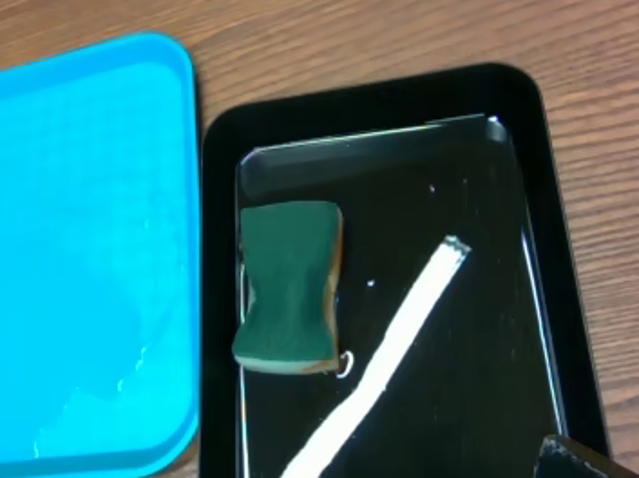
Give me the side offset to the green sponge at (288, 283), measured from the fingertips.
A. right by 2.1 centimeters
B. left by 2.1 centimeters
A
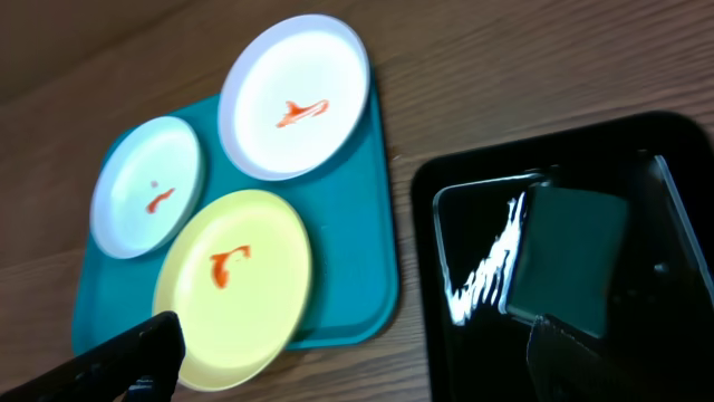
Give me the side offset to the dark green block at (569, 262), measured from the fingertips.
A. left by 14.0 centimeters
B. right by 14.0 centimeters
B
